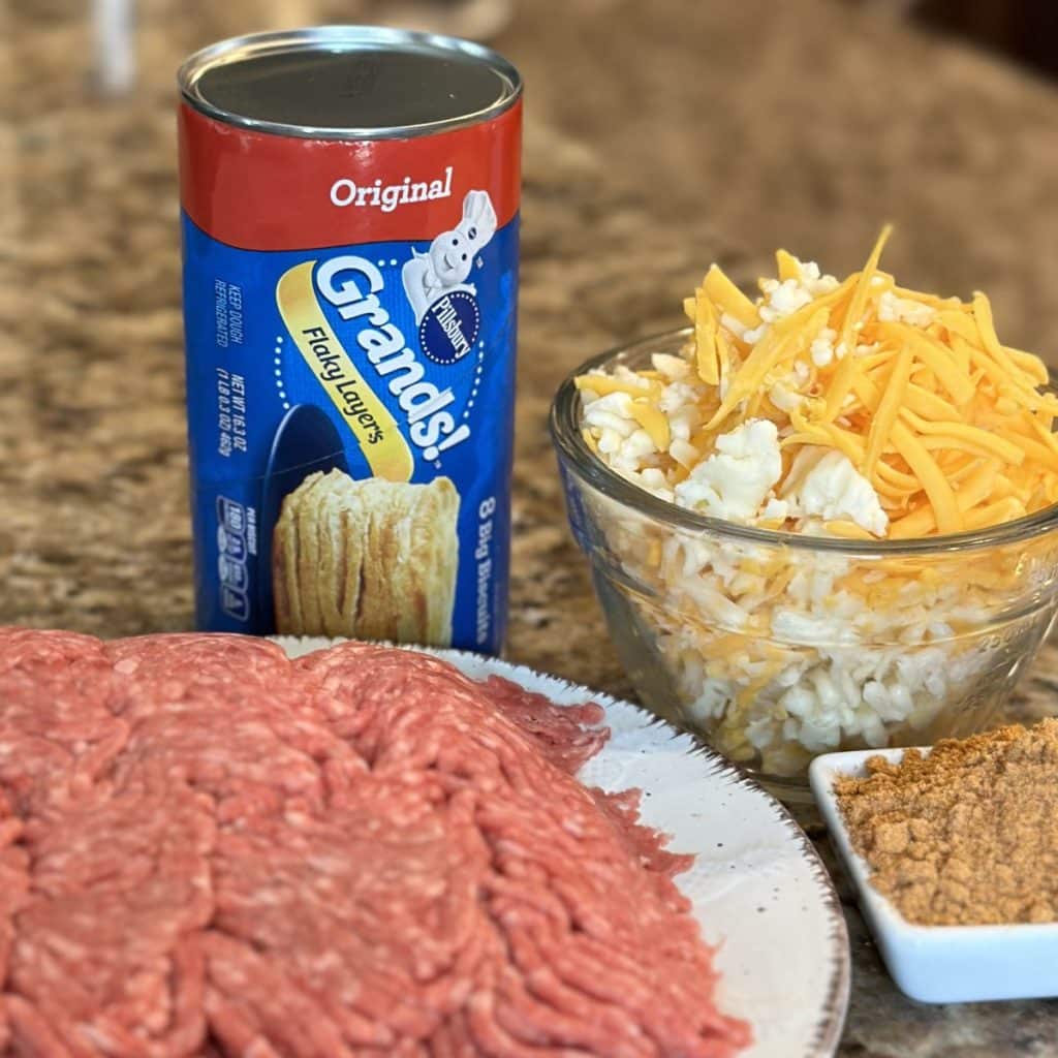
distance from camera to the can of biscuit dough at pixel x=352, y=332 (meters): 0.546
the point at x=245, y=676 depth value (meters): 0.510
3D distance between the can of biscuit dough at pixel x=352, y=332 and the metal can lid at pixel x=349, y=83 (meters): 0.056
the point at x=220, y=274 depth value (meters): 0.547
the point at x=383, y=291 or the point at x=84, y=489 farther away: point at x=84, y=489
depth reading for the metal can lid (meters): 0.557
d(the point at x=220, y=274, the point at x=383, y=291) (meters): 0.035
